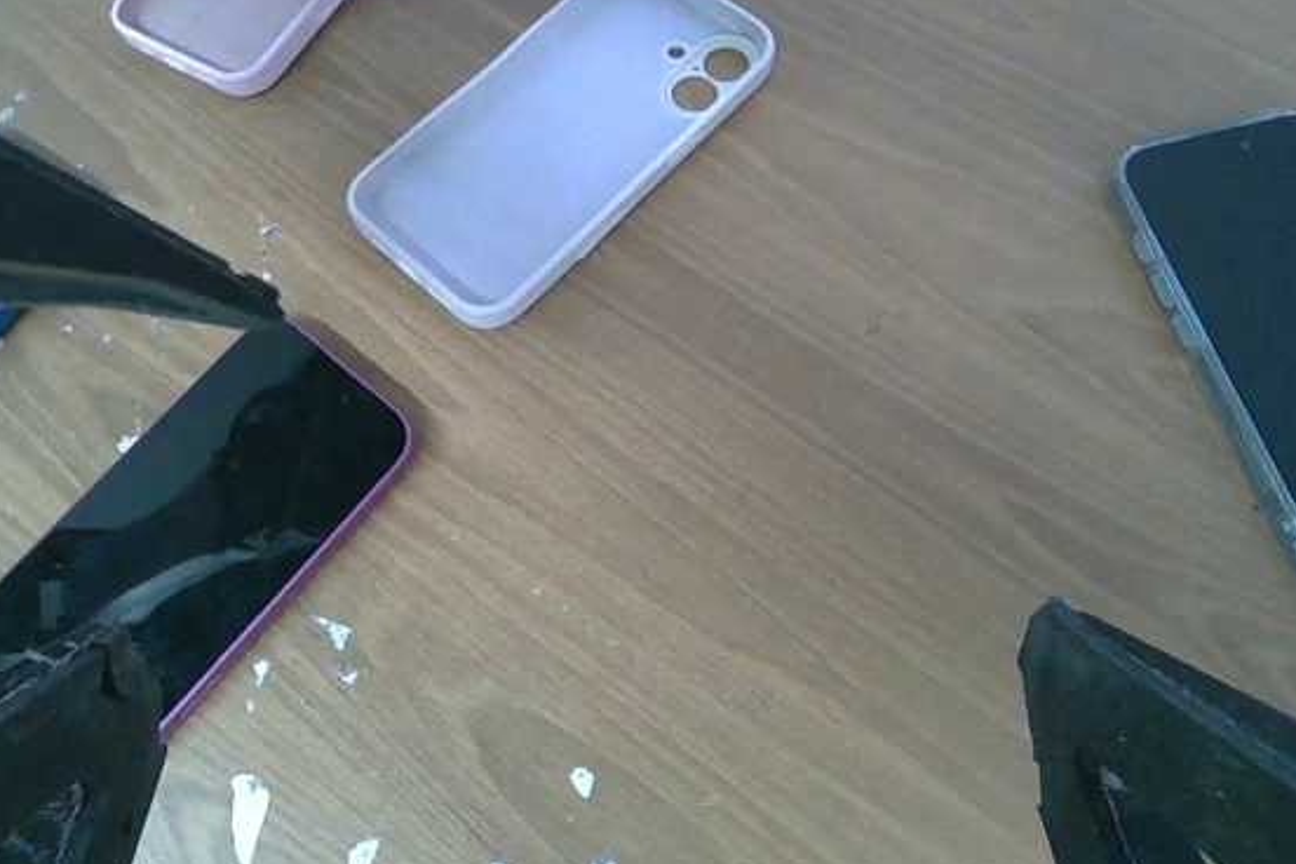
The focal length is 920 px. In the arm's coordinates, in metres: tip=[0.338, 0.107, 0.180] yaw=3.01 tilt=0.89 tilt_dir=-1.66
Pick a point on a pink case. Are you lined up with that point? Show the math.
Pink case: pixel (214, 5)
Spot straight below the gripper: (627, 732)
Offset right in the picture ≈ -0.152 m
Offset up in the picture ≈ 0.263 m
Picture right, in the arm's axes = (cos(yaw), sin(yaw)) = (cos(3.01), sin(3.01)) = (-0.991, 0.131)
Picture up, in the arm's axes = (-sin(yaw), cos(yaw)) = (-0.131, -0.991)
Move = offset right · picture right + offset up · picture up = -0.152 · (-0.991, 0.131) + 0.263 · (-0.131, -0.991) = (0.116, -0.281) m
Target = tip + move = (0.338, 0.107) + (0.116, -0.281) = (0.454, -0.174) m
Distance to move = √(0.116² + (-0.281)²) = 0.304 m
Lined up (within 0.02 m)? 0.304 ≥ 0.02, so no
